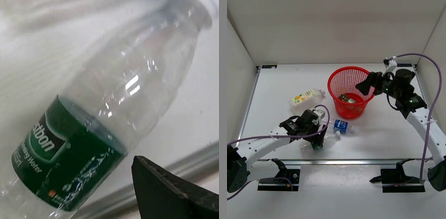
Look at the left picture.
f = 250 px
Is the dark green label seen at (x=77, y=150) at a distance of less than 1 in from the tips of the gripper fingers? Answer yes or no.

Yes

